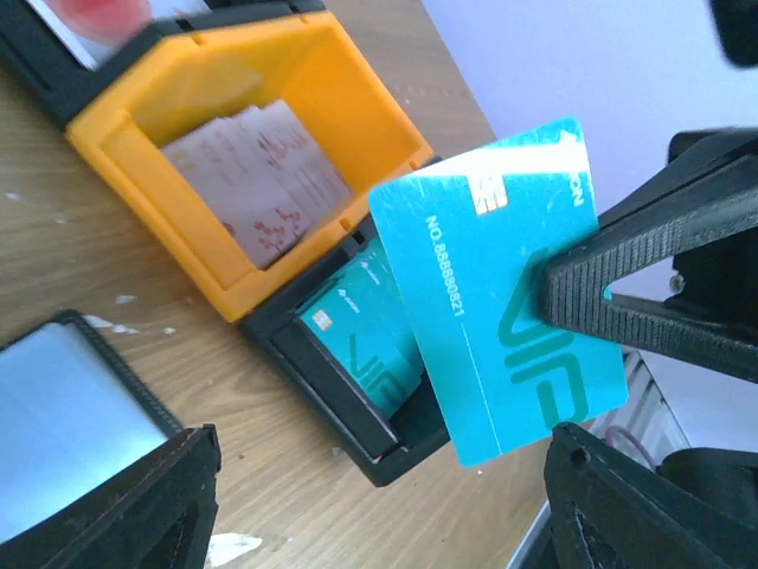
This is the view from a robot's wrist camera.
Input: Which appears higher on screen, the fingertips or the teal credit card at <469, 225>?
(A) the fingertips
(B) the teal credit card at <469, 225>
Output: (B) the teal credit card at <469, 225>
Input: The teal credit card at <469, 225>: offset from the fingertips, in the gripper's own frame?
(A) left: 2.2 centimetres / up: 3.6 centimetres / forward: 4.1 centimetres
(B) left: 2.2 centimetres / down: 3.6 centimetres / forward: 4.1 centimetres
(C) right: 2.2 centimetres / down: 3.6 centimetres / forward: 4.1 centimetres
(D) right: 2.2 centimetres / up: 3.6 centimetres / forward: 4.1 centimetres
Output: (D) right: 2.2 centimetres / up: 3.6 centimetres / forward: 4.1 centimetres
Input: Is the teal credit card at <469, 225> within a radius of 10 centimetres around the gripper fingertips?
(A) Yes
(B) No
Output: (A) Yes
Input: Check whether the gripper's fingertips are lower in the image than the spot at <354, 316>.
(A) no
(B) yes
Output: (B) yes
